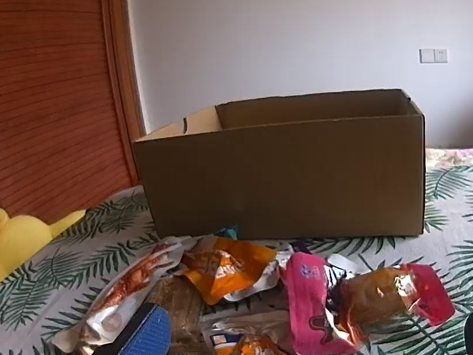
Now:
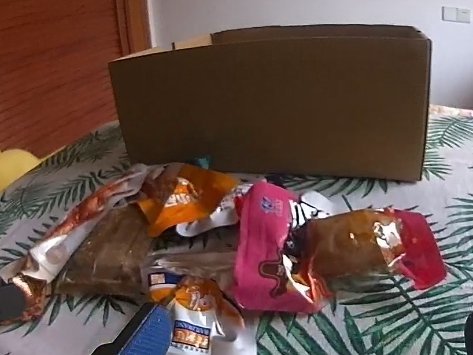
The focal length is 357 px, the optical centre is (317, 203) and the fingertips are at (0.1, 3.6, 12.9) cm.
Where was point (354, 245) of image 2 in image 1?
[381, 297]
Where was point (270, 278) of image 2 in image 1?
[319, 329]
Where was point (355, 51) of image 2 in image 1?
[361, 131]
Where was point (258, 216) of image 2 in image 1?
[302, 281]
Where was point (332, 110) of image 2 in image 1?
[344, 182]
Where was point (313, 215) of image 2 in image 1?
[342, 275]
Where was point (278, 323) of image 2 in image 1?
out of view
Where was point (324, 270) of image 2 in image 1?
[358, 319]
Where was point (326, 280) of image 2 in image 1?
[360, 326]
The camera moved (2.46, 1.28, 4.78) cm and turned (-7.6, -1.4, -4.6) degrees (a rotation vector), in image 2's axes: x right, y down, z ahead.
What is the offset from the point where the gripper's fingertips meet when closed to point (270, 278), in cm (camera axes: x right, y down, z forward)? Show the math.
Match in image 1: (319, 329)
Lens distortion: small
Without the rotation = (319, 329) rotated by (7.6, 1.4, 4.6) degrees = (320, 278)
Parallax in x = 320 − 270 = 50 px
Pixels from centre = 320 − 317 = 3 px
Depth = (focal length × move right − pixels from centre × move ahead) ÷ parallax = (357 × 2.46 − 3 × 4.78) ÷ 50 = (878.22 − 14.34) ÷ 50 = 863.88 ÷ 50 = 17.3 cm
Right of the camera = (x − centre x) × depth ÷ focal length = (270 − 317) × 17.3 ÷ 357 = -2.3 cm
Down from the camera = (y − centre y) × depth ÷ focal length = (278 − 203) × 17.3 ÷ 357 = 3.6 cm
Offset = (right, down, depth) − fingertips = (-2.3, 3.6, 17.3) − (0.1, 3.6, 12.9) = (-2.4, 0.0, 4.4) cm
Is that point where the fingertips would close? no
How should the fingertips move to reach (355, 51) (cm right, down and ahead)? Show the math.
Match in image 1: (361, 131)
Lens distortion: too large to triangulate
Depth by eye ≈ 24.9 cm
Right of the camera ≈ 2.9 cm
Down from the camera ≈ -11.4 cm
Offset = (right, down, depth) − fingertips = (2.9, -11.4, 24.9) − (0.1, 3.6, 12.9) = (2.8, -15.0, 12.0) cm
Is that point where the fingertips would close? no
